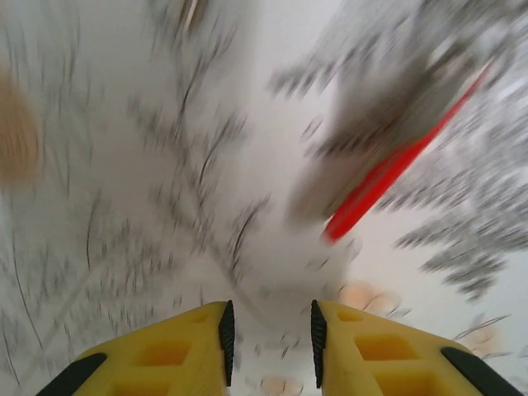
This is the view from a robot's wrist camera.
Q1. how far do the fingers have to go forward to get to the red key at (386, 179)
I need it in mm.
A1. 9 millimetres

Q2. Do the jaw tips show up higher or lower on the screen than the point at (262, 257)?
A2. lower

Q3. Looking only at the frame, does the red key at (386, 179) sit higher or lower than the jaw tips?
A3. higher

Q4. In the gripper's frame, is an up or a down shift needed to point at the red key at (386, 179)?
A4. up

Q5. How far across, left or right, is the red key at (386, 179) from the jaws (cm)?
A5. right: 3.0 centimetres

